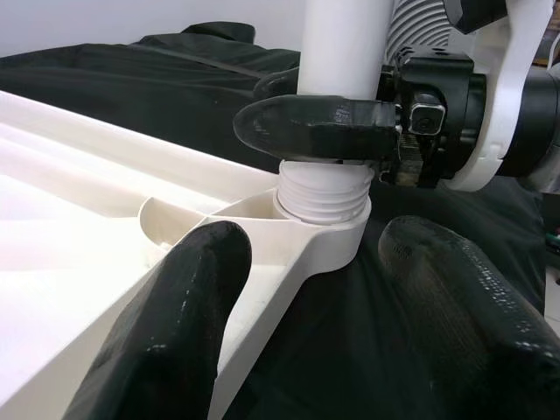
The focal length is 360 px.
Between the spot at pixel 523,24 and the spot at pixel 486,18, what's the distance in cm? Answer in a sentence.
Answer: The distance of the spot at pixel 523,24 from the spot at pixel 486,18 is about 1.4 centimetres.
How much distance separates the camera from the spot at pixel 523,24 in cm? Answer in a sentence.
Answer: The z-distance from the camera to the spot at pixel 523,24 is 12.0 centimetres.
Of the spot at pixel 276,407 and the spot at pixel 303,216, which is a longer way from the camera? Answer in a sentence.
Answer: For the spot at pixel 276,407 versus the spot at pixel 303,216, the deeper object is the spot at pixel 303,216.
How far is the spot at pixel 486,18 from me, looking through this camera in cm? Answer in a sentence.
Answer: From the viewpoint of this photo, the spot at pixel 486,18 is 12.9 centimetres away.
